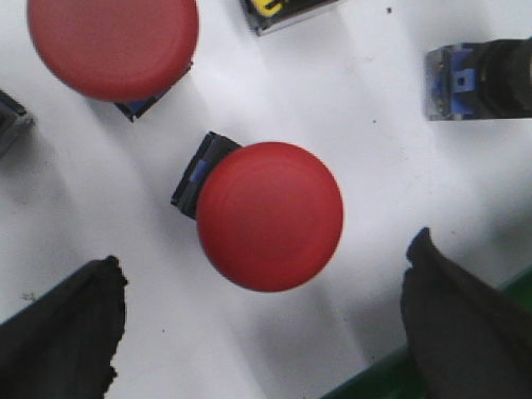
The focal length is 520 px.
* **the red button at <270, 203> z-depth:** 129 millimeters.
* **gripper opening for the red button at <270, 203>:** 38 millimeters.
